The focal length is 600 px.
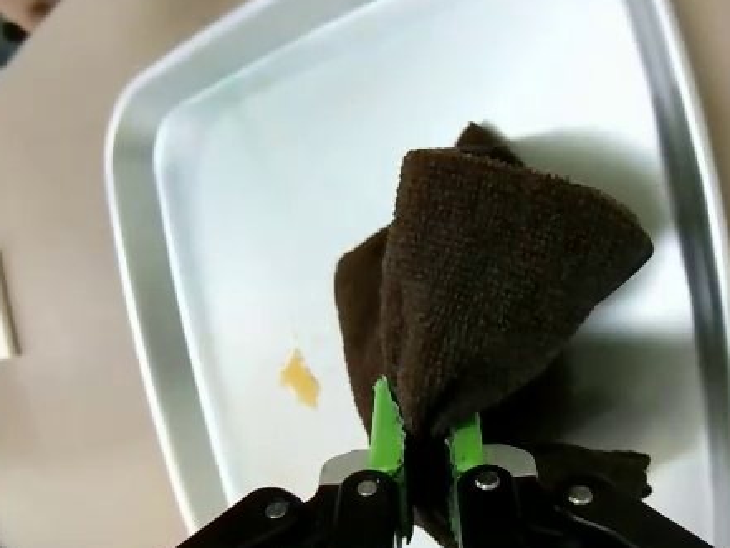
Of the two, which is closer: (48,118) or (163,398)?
(163,398)

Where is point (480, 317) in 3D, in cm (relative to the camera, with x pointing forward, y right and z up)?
(12.1, 2.3, -0.9)

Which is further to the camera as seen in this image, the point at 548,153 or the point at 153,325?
the point at 153,325

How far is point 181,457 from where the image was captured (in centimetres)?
33.0

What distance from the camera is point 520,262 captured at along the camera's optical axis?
0.398ft

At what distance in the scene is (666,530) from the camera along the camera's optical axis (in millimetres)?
82

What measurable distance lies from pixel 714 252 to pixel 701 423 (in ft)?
0.210

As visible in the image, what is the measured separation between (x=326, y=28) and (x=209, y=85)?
0.081 metres

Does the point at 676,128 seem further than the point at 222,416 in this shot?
No

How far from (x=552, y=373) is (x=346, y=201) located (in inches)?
4.38

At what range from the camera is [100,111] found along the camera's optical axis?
374mm

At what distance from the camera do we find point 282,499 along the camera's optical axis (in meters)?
0.100

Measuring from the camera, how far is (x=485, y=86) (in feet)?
0.692

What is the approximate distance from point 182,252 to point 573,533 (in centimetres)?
28.2

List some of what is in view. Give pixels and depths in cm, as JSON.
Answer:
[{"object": "brown cloth", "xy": [510, 277], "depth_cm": 12.1}]

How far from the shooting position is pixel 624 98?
0.181 metres

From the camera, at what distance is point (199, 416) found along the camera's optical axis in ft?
1.106

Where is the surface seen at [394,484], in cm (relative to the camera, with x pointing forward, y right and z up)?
(10.4, 0.5, -3.8)
